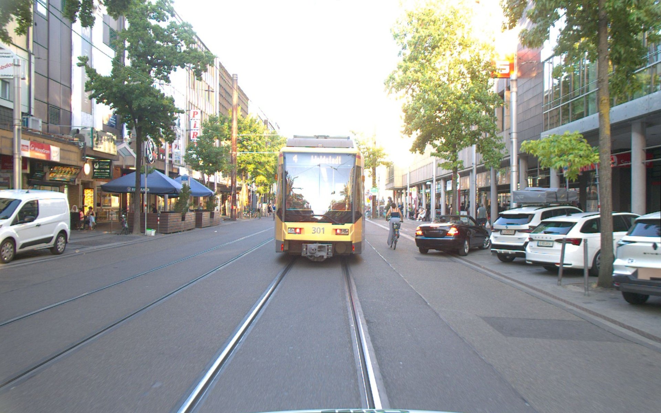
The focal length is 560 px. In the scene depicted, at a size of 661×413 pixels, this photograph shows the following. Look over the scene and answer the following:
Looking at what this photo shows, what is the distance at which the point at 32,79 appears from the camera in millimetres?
25135

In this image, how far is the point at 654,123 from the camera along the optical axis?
1765 centimetres

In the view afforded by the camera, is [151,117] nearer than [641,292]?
No

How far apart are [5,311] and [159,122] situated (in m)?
21.0

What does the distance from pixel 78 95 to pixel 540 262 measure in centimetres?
2539

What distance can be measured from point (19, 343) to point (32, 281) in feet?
18.1

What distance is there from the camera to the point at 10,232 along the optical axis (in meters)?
14.4

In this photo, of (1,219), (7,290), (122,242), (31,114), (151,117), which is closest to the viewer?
(7,290)

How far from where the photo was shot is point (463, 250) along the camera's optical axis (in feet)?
62.6

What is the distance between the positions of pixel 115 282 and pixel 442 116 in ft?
61.8

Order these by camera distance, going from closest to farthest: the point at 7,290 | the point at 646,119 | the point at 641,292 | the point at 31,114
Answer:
1. the point at 641,292
2. the point at 7,290
3. the point at 646,119
4. the point at 31,114

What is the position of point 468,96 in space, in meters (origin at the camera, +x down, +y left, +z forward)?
(-4.67, -6.07, 25.46)

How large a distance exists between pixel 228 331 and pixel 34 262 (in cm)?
1049

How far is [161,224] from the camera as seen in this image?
28.3 meters

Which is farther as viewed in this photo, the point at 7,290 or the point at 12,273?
the point at 12,273

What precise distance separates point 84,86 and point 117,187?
576 centimetres

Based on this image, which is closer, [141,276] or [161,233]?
[141,276]

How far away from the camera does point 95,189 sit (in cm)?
3164

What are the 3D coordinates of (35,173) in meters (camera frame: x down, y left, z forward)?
(-1.25, 13.53, 25.01)

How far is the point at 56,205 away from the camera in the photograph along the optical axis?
1682 cm

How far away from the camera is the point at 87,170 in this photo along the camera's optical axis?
101ft

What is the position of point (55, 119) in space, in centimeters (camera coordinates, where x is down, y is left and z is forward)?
(-391, 1375, 2729)

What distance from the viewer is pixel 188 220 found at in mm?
32151
